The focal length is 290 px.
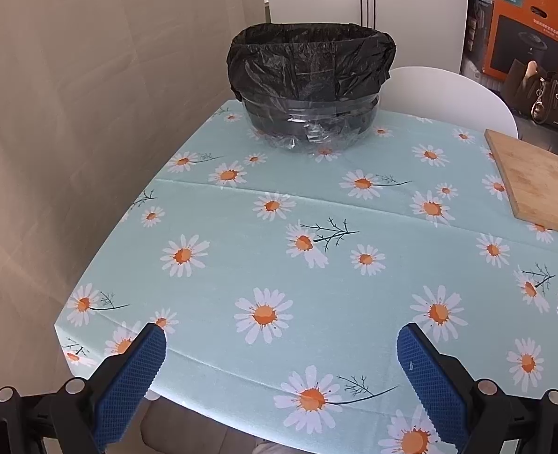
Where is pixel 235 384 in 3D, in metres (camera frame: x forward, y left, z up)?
(0.237, 0.041, -0.146)

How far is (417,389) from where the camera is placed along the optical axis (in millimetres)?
84

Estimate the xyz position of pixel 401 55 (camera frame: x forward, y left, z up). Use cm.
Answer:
(118.7, -61.6, 88.2)

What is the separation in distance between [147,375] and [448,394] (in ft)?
0.33

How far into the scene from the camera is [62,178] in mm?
450

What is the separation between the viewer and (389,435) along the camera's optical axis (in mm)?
189

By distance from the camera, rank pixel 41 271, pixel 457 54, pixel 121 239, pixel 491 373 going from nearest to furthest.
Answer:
pixel 491 373
pixel 121 239
pixel 41 271
pixel 457 54

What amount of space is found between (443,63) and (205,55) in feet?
3.77

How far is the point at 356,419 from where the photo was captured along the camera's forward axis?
205 millimetres

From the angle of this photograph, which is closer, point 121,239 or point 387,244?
point 387,244

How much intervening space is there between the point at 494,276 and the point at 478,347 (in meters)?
0.10

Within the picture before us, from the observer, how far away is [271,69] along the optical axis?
1.103 feet

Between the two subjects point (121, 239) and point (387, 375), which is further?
point (121, 239)

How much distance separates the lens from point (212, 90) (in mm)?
929

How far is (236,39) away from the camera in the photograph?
39.5 centimetres

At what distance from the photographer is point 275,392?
0.23 metres

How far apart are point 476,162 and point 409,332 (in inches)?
18.45

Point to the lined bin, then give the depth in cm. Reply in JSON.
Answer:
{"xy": [311, 87], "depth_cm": 34.1}
